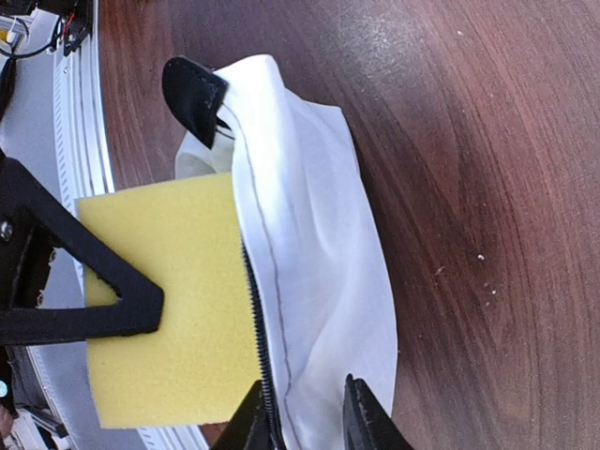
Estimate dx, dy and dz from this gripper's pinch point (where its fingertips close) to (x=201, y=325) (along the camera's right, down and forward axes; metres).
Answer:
(-0.037, -0.019, 0.009)

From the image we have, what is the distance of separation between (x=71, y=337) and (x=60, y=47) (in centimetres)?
51.2

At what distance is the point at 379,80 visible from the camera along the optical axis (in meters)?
0.171

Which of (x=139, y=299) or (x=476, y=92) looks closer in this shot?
(x=139, y=299)

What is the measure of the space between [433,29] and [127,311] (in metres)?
0.208

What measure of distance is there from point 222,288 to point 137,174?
211 mm

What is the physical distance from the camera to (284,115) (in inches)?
3.35

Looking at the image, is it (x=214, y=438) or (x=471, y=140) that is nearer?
(x=471, y=140)

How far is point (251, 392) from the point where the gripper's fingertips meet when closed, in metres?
0.021

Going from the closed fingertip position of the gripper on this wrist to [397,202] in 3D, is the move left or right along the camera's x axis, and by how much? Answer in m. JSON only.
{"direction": "right", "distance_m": 0.051}

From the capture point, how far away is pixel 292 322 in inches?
3.10

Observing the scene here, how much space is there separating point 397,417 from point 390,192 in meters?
0.148

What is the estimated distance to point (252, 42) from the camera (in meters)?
0.204

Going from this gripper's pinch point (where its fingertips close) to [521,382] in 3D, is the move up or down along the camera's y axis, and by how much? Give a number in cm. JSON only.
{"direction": "down", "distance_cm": 4.3}

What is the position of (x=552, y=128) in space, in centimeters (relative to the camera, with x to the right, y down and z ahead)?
(13.7, -5.2, 13.3)

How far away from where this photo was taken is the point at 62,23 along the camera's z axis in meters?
0.320

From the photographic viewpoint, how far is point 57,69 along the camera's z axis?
34.2cm

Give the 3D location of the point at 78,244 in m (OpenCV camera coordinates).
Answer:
(-0.076, 0.007, 0.088)

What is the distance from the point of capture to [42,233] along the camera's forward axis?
100 millimetres

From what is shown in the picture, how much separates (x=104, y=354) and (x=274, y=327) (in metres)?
0.070

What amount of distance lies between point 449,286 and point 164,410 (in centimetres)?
15.3

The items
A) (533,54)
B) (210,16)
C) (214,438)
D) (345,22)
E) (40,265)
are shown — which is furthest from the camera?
(214,438)

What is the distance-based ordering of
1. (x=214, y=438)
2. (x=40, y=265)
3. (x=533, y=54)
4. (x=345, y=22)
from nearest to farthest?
(x=40, y=265) < (x=533, y=54) < (x=345, y=22) < (x=214, y=438)

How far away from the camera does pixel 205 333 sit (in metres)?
0.101

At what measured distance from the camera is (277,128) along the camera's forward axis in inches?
3.26

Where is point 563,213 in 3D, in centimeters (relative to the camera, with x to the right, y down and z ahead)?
(14.2, -0.5, 13.4)
